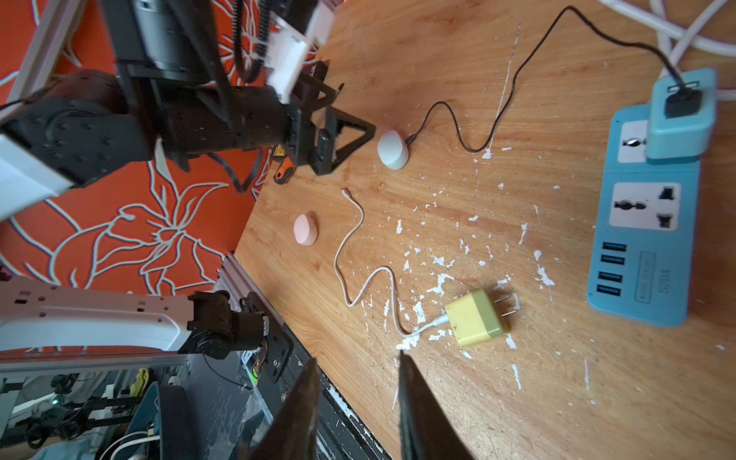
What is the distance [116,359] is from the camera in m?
0.62

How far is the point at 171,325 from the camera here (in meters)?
0.36

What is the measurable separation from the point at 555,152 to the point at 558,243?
89 millimetres

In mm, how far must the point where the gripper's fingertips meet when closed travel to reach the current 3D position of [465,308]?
192

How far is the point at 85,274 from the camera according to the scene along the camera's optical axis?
1.834ft

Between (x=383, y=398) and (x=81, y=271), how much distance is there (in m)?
0.68

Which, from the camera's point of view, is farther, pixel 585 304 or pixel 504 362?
pixel 504 362

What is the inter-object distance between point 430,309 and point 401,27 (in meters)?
0.49

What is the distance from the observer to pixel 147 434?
62.1 centimetres

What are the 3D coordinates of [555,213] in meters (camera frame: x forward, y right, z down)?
(0.250, 0.190, -0.010)

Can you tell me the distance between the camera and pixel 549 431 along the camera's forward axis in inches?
8.31

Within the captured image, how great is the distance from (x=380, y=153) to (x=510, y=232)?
215 mm

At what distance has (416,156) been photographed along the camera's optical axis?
38.4cm

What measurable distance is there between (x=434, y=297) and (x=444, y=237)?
68mm

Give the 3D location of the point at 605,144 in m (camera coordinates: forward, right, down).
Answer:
(0.239, 0.228, -0.069)

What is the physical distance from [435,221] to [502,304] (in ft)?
0.39

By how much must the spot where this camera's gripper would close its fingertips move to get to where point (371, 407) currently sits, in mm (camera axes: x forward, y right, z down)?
(223, 13, 161)

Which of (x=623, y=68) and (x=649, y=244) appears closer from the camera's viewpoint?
(x=649, y=244)

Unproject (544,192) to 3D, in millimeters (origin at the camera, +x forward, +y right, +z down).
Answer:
(261, 187, -30)

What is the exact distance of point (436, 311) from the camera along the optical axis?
29.9 cm

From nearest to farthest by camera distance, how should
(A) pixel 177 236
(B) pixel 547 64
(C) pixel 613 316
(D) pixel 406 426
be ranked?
(D) pixel 406 426
(C) pixel 613 316
(B) pixel 547 64
(A) pixel 177 236

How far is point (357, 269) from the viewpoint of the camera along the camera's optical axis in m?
0.40

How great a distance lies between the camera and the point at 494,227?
28.4 cm

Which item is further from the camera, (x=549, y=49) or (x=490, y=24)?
(x=490, y=24)

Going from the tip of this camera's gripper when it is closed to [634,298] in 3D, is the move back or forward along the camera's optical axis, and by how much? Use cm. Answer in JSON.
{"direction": "forward", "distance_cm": 8.6}

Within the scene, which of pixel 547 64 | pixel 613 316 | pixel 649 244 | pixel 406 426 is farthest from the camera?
pixel 547 64

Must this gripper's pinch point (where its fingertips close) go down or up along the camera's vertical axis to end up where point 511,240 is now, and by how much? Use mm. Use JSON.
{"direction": "up", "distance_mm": 35}
